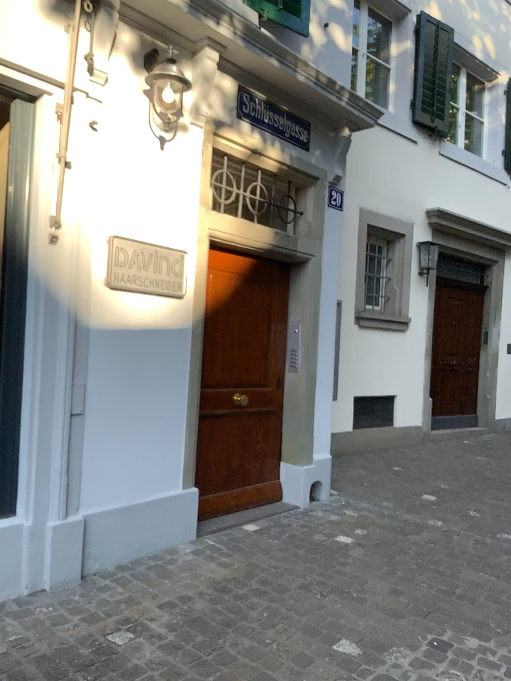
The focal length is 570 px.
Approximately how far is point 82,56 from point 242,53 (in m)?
1.09

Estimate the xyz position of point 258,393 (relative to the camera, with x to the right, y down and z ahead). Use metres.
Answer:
(0.03, 0.45, 4.26)

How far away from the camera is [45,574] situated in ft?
8.99

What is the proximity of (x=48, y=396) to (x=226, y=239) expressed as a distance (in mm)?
1673

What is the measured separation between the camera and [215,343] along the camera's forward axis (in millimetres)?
3957

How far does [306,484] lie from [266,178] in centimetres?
231

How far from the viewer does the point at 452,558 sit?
321 cm

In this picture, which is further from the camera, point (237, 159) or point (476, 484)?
point (476, 484)

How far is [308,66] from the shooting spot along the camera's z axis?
12.7ft

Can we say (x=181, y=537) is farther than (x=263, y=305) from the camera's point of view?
No

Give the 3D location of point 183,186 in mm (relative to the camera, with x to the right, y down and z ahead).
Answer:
(-426, -884, 3428)

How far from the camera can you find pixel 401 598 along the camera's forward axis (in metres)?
2.71

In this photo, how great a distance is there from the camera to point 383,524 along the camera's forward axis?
370 centimetres

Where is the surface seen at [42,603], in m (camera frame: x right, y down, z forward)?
(-0.96, 1.22, 2.57)

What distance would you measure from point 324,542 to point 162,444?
1.12 metres

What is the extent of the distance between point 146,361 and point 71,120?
1324 millimetres

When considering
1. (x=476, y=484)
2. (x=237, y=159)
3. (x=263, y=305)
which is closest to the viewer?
(x=237, y=159)

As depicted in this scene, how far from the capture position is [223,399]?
4012mm

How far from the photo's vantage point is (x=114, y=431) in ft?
10.1

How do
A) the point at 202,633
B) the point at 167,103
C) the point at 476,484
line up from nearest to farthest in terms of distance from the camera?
the point at 202,633 < the point at 167,103 < the point at 476,484

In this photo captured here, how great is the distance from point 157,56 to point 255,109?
87 centimetres

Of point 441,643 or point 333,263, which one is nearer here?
point 441,643

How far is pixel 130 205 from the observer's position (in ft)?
10.2
